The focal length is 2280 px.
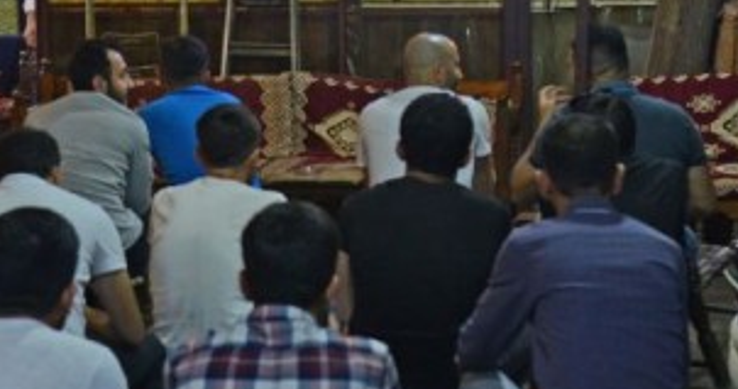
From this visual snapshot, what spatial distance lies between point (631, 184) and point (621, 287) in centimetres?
196

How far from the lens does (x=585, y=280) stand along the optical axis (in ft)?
17.5

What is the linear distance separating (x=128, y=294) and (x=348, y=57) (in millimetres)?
6325

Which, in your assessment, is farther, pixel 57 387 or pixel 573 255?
pixel 573 255

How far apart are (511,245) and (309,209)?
1084 millimetres

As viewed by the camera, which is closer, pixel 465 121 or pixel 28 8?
pixel 465 121

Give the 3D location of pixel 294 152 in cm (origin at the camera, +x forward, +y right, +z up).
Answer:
(1150, -38, 21)

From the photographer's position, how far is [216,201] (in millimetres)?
6294

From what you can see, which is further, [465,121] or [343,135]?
[343,135]

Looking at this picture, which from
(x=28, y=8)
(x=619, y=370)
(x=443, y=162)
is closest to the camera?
(x=619, y=370)

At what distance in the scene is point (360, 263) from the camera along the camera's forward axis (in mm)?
6262

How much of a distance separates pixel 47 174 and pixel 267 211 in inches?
81.8

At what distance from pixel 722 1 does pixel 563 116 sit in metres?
6.44

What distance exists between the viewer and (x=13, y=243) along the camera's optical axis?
4.37 metres

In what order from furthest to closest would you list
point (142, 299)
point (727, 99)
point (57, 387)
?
1. point (727, 99)
2. point (142, 299)
3. point (57, 387)

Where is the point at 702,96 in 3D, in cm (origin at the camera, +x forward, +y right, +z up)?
(1111, 162, 48)

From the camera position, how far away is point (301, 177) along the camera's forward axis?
10.5m

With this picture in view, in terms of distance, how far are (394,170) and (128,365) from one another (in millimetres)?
1903

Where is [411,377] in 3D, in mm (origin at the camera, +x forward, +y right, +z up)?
(6345, 119, -511)

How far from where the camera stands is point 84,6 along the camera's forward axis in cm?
1263

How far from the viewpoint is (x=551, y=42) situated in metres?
12.4

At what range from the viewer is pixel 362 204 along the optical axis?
6.32m

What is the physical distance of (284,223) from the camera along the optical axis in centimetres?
441
